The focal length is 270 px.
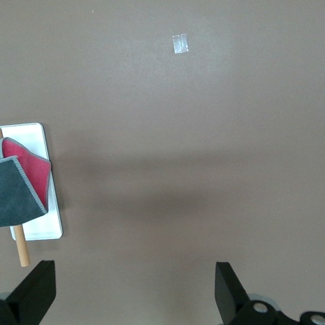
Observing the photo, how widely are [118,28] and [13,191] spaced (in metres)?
0.330

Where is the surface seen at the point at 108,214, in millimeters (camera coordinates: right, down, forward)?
(-111, 108, 555)

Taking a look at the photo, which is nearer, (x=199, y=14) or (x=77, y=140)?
(x=199, y=14)

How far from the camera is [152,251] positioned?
57.3cm

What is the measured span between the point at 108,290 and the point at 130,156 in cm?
31.1

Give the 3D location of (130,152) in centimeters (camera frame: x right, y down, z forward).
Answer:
(-6.3, -2.0, 52.5)

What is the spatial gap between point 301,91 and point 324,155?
132 millimetres

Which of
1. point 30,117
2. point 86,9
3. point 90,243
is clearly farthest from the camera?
point 90,243

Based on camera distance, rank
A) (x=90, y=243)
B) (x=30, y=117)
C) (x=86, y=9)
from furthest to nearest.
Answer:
1. (x=90, y=243)
2. (x=30, y=117)
3. (x=86, y=9)

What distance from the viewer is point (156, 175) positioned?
53.6cm

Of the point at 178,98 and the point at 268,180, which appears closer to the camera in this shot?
the point at 178,98

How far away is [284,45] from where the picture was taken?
0.481m

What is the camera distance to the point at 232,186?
539mm

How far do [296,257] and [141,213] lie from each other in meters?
0.339

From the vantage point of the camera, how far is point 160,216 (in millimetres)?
555

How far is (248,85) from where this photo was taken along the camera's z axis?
497 millimetres

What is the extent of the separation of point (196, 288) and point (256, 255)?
0.150 m

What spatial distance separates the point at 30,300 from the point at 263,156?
1.594 feet

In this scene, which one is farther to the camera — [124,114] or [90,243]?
[90,243]

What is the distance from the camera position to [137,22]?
47.4 cm

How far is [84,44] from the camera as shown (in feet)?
1.583

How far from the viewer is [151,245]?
22.44 inches

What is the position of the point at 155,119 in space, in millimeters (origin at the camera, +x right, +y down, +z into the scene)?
(-15, -80, 512)
